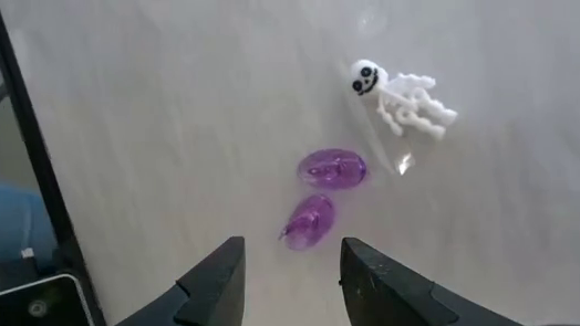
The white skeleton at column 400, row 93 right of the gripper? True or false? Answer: true
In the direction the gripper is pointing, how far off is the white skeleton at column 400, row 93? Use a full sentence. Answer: Along the tool axis, the white skeleton at column 400, row 93 sits beyond the tool tip by 0.7 in.
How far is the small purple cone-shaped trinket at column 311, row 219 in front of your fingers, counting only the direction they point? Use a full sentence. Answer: The forward offset of the small purple cone-shaped trinket at column 311, row 219 from the gripper's fingertips along the gripper's axis is 1.0 in.
